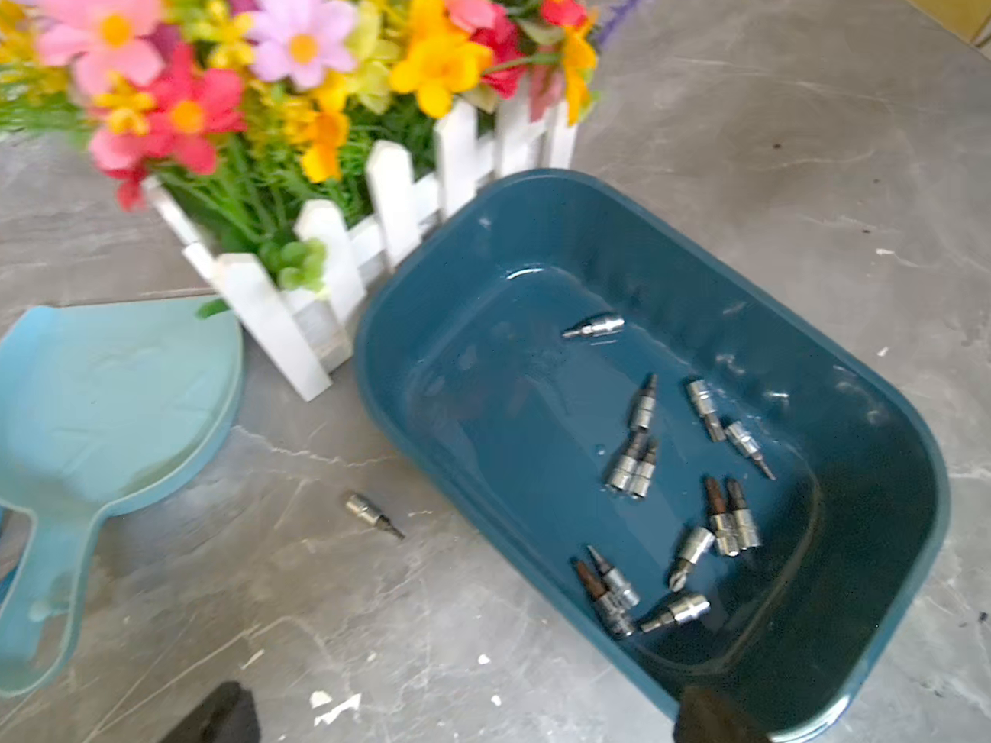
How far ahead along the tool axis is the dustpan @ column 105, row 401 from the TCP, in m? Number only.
0.211
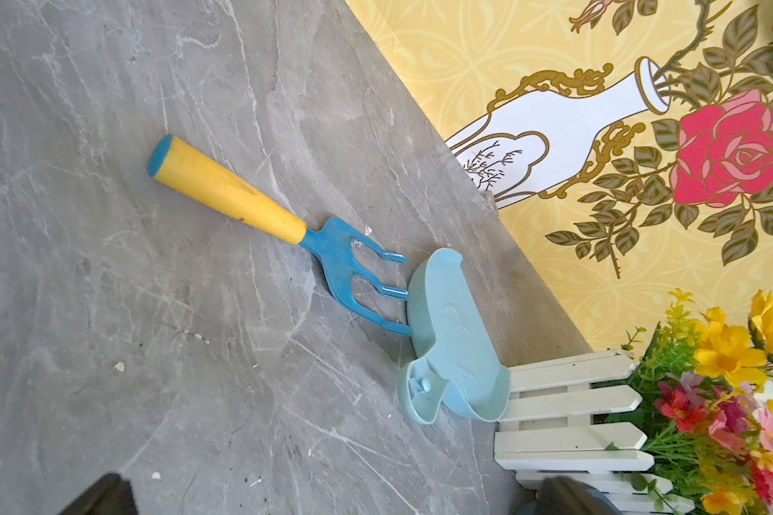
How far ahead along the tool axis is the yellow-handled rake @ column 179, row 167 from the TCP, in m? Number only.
0.166
